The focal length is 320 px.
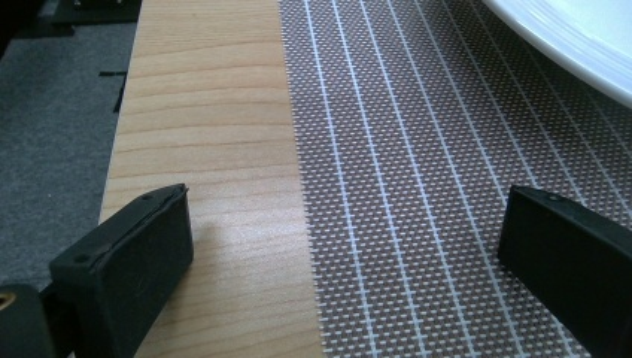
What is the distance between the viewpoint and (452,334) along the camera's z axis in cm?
8.6

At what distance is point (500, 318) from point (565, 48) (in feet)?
0.24

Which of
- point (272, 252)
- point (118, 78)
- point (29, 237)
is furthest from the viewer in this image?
point (118, 78)

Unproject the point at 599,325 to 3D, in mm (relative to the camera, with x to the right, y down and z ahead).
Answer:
(54, 28, 61)

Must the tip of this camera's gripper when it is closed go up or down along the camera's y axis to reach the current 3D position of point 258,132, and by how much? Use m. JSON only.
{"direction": "up", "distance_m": 0.024}

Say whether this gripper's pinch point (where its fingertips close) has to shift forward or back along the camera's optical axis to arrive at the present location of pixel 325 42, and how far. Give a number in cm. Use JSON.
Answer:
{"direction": "forward", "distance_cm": 2.2}

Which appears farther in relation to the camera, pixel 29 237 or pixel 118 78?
pixel 118 78

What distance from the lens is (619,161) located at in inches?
4.32

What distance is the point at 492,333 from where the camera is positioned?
0.282 ft

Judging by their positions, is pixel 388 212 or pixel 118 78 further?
pixel 118 78

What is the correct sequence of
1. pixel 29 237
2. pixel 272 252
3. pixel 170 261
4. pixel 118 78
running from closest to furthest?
pixel 170 261
pixel 272 252
pixel 29 237
pixel 118 78

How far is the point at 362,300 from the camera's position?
90 millimetres

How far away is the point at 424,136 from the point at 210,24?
0.10 metres

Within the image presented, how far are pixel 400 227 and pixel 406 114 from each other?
4.4 centimetres

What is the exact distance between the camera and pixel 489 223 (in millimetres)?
100

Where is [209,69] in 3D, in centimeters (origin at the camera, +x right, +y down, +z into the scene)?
(-4.2, -4.4, 12.8)

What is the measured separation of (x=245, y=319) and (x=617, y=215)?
11.8 cm

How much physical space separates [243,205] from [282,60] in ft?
0.21

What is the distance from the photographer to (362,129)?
0.379ft

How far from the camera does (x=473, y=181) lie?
0.11 meters

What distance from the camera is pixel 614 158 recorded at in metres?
0.11

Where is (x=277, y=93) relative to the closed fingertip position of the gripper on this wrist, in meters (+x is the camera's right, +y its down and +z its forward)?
(-0.024, -0.040, 0.009)

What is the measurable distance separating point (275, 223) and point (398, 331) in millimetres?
46

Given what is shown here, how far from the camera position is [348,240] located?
0.319 feet

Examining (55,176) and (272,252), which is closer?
(272,252)

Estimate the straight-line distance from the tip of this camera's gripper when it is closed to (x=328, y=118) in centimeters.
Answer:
3.0

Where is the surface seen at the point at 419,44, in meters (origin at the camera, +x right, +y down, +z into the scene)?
(0.044, -0.057, 0.135)
